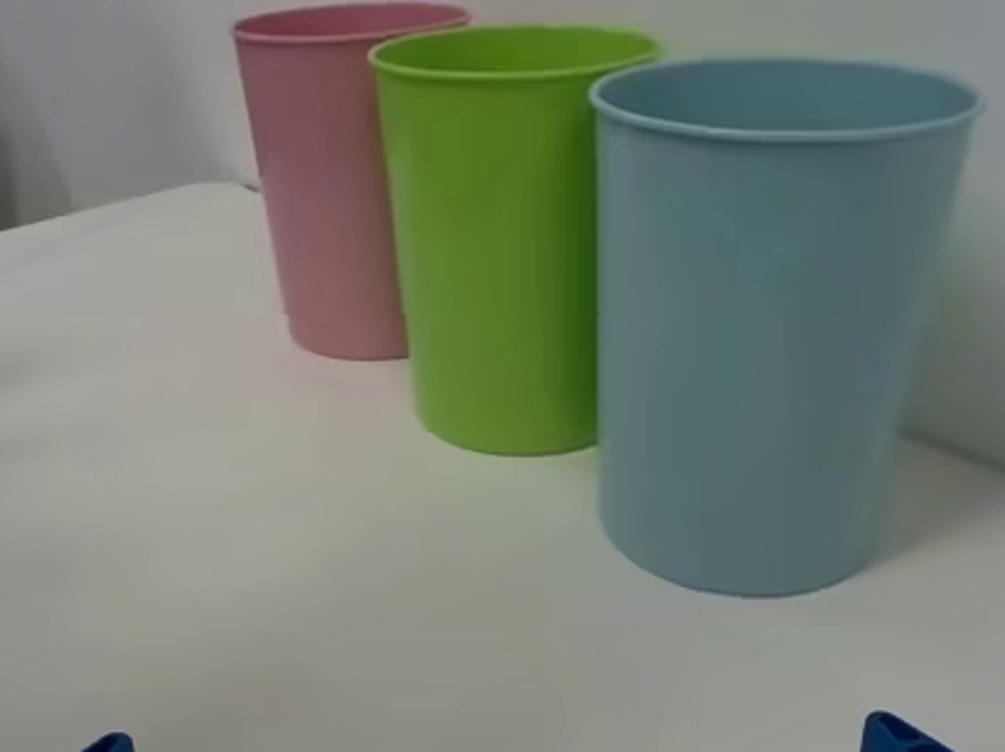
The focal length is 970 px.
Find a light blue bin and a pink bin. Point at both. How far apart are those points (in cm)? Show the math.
Light blue bin: at (762, 283), depth ≈ 38.9 cm
Pink bin: at (308, 92), depth ≈ 61.0 cm
Offset across the image ≈ 28.1 cm
Depth offset = 61.0 − 38.9 = 22.1 cm
Straight-line distance = √(offset across the image² + depth offset²) = √(28.1² + 22.1²) = 35.7 cm
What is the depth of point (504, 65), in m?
0.607
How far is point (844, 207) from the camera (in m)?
0.367
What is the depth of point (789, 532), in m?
0.455
